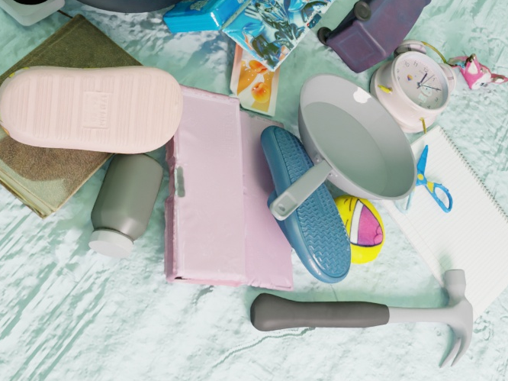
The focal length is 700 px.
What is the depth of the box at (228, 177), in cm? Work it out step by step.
Edge pixels: (228, 95), (225, 285)
Physical size ≈ 22.4 cm
Size in pixels = √((228 − 225)² + (285 − 95)²) = 190 px
Depth = focal length × physical size ÷ size in pixels = 700 × 22.4 ÷ 190 = 82.5 cm
